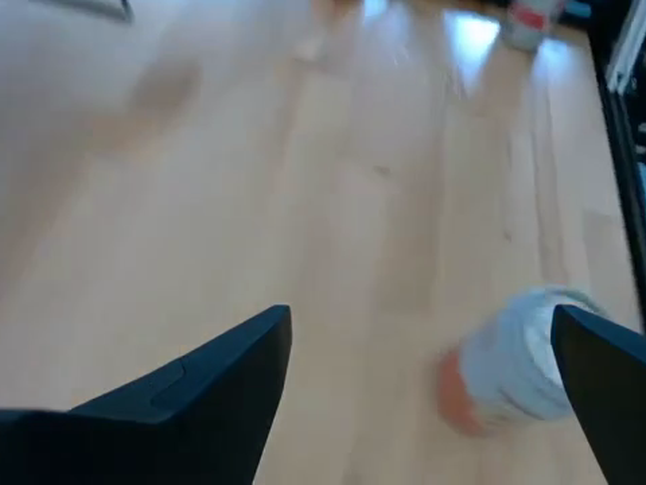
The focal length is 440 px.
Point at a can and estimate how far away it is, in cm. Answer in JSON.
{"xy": [499, 388], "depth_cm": 22.2}
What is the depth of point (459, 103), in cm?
45.4
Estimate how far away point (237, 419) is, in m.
0.08
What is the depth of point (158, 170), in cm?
34.3
